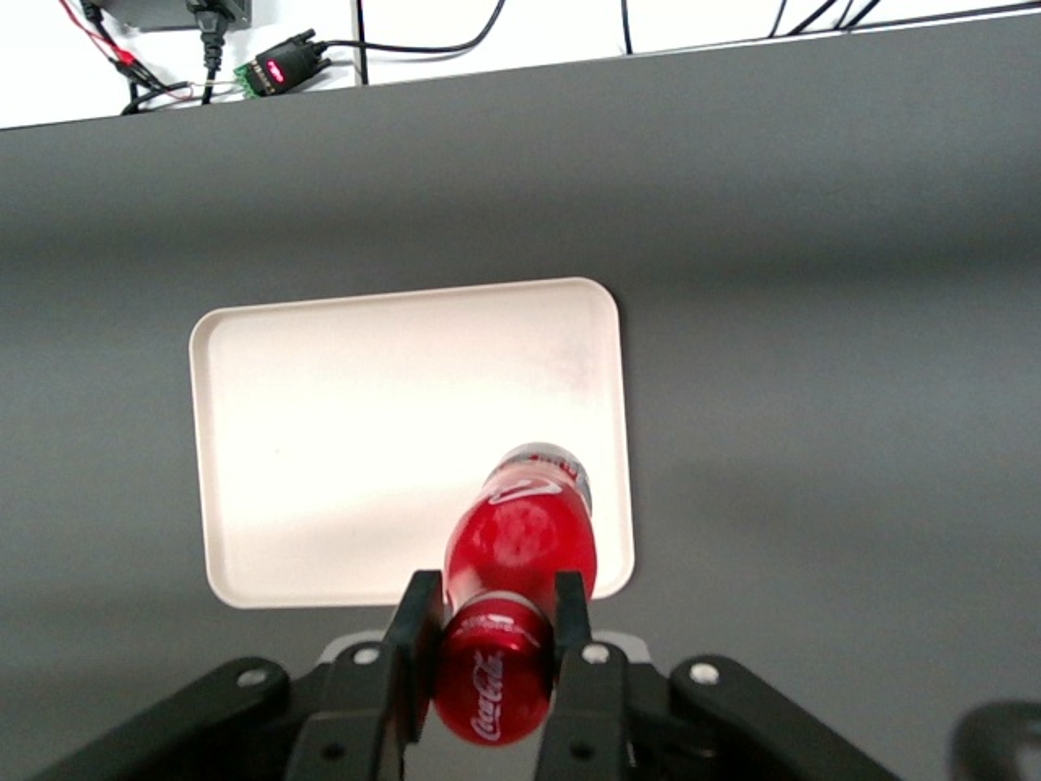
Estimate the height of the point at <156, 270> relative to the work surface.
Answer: around 0.0 cm
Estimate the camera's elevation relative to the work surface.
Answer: around 53.1 cm
